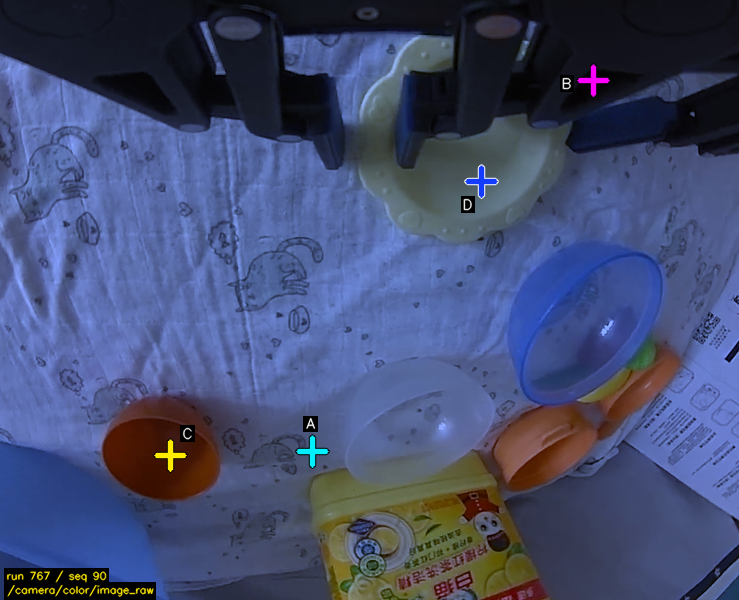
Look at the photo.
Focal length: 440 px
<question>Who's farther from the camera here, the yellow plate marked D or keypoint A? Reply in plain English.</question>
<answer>Keypoint A is deeper.</answer>
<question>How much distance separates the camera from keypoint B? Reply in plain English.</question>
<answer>The depth is 7.1 centimetres.</answer>
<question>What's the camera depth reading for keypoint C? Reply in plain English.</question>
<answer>About 22.9 centimetres.</answer>
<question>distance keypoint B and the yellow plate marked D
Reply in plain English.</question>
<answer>Best guess: 9.7 centimetres.</answer>
